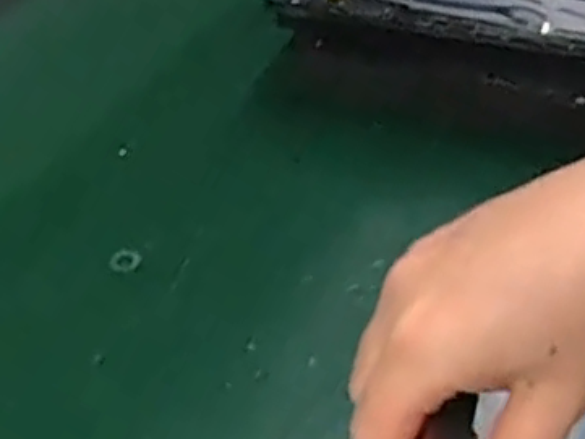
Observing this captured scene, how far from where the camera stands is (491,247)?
237 millimetres

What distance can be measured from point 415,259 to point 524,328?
0.122 ft

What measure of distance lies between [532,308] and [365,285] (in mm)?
152

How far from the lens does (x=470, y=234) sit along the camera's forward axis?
0.246 metres

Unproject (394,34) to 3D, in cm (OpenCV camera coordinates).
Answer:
(4.7, -8.5, 43.7)

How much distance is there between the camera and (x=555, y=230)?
232 millimetres

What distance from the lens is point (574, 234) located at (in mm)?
230

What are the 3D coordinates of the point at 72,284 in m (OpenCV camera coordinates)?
(-0.086, 0.025, 0.389)

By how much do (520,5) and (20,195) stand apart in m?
0.240

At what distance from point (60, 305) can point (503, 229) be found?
20.3 cm

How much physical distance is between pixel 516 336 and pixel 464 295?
0.015 m

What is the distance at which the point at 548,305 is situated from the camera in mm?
226

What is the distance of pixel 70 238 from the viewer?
406 mm

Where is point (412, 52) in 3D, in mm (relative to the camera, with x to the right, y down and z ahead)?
(56, -78, 443)

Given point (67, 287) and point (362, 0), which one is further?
point (362, 0)

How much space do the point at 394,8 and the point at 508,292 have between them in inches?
9.25

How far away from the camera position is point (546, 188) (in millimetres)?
245

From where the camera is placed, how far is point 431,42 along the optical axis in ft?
1.417

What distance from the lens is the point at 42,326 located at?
0.377 meters

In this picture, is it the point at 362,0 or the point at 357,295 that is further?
the point at 362,0
